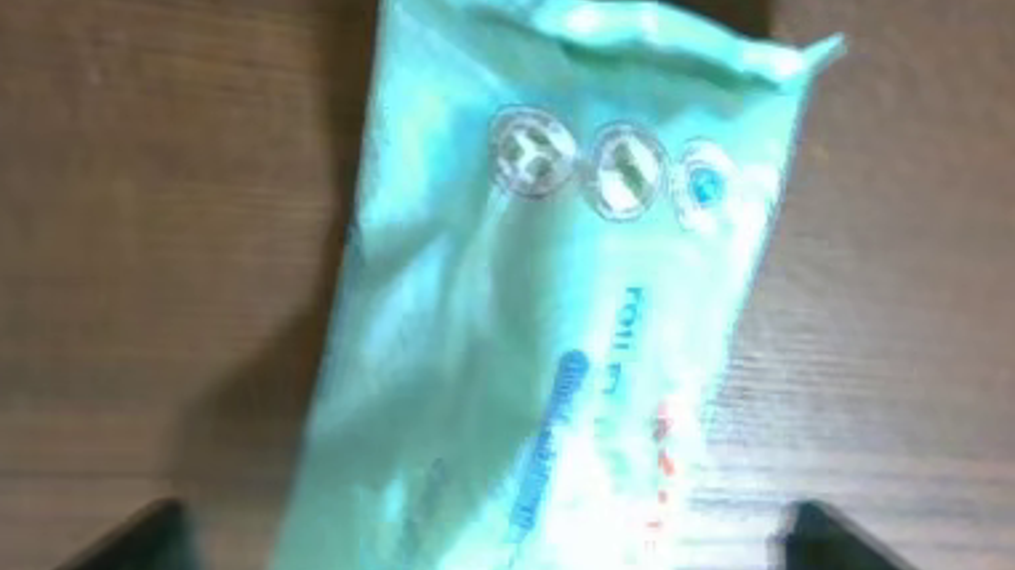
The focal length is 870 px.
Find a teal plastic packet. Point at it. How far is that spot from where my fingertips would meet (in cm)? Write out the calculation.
Where the fingertips would meet: pixel (478, 548), depth ≈ 9.5 cm
Teal plastic packet: pixel (579, 137), depth ≈ 12.8 cm
Forward = object depth − fingertip depth = 12.8 − 9.5 = 3.3 cm
Right of the fingertips ≈ 1.5 cm
Down from the fingertips ≈ -4.9 cm
Straight-line distance = √(forward² + right² + down²) = √(3.3² + 1.5² + (-4.9)²) = 6.1 cm
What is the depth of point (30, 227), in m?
0.143
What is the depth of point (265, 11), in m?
0.140
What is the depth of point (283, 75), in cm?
14.4
